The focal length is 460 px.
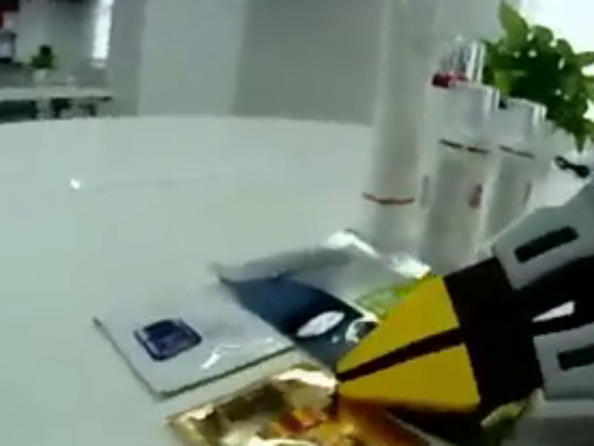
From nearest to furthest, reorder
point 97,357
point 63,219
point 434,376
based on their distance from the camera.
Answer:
point 434,376, point 97,357, point 63,219

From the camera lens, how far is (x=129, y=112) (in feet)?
8.597

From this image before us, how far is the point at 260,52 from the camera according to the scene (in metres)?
3.827

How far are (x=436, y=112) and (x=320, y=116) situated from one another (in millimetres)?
3183

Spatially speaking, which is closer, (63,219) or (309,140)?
(63,219)

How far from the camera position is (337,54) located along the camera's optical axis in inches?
125.69

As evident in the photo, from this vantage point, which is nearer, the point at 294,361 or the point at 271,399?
the point at 271,399

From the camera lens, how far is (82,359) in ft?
0.518

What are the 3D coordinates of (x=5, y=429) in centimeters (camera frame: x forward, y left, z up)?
(11.3, 9.3, -6.6)

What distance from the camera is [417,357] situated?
151 millimetres

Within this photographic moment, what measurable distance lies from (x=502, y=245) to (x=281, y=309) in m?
0.104

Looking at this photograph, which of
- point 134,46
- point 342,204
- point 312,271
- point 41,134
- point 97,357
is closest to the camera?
point 97,357

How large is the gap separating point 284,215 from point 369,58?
9.561 feet

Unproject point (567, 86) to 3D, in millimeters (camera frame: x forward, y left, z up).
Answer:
(830, -585, 299)

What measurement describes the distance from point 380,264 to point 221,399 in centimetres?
15.5

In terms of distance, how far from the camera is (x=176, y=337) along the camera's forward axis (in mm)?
179

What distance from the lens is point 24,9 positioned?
4406mm

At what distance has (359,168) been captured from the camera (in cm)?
61.8

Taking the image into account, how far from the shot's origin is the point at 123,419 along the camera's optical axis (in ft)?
0.434

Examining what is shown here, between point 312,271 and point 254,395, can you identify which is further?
point 312,271

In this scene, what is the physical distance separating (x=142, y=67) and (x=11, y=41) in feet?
11.285

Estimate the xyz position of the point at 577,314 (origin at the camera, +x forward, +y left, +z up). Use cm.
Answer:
(14.4, -10.5, -3.2)

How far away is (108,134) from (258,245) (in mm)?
498
